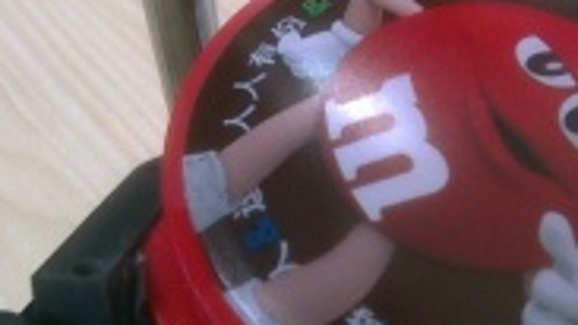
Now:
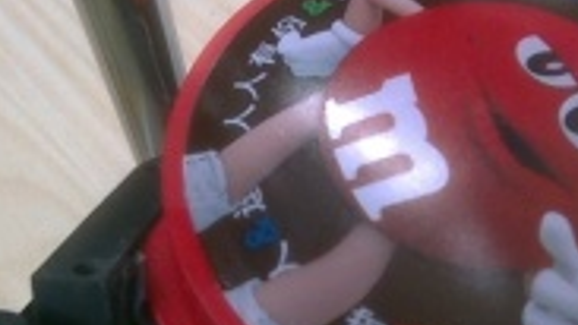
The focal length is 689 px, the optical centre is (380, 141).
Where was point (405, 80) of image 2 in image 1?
moved
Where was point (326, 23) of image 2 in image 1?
moved
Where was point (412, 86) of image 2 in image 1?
moved
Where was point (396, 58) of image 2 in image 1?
moved
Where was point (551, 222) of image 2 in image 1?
moved
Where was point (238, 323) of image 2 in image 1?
on the gripper
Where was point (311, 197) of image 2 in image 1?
moved
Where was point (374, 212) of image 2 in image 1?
moved
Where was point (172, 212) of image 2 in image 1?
on the gripper
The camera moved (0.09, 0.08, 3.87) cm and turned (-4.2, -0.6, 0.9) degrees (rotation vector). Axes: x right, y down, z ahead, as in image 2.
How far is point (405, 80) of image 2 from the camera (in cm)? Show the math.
In image 1: it moved, so can't triangulate
Depth ≈ 7.9 cm
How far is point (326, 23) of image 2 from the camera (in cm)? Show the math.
In image 1: it moved, so can't triangulate
Depth ≈ 8.4 cm
